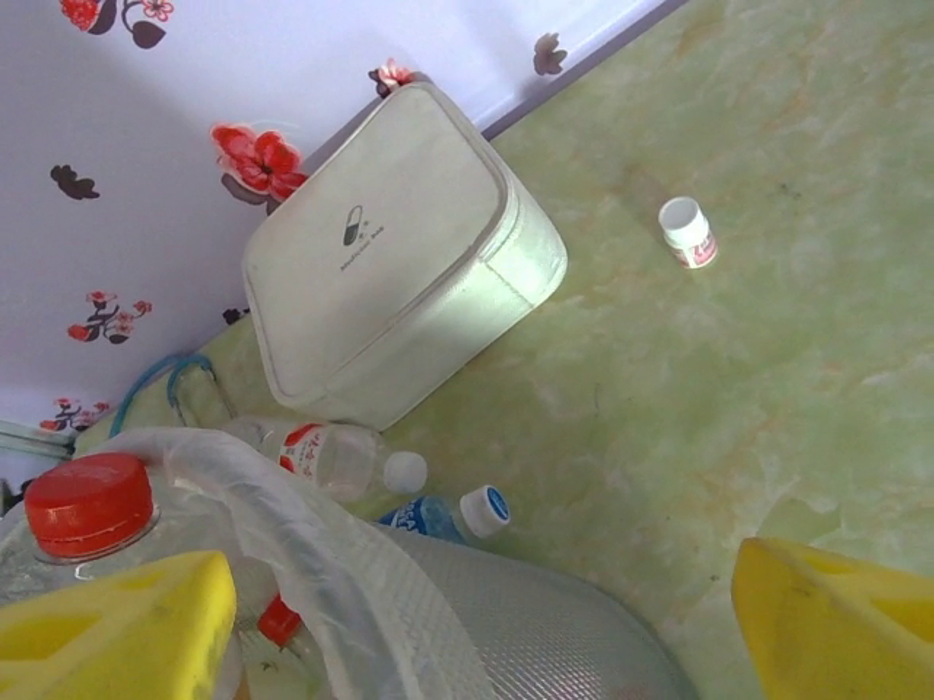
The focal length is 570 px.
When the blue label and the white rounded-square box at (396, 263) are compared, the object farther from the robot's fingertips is the white rounded-square box.
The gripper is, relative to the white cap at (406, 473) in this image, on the right.
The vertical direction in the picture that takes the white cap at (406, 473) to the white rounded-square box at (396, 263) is up.
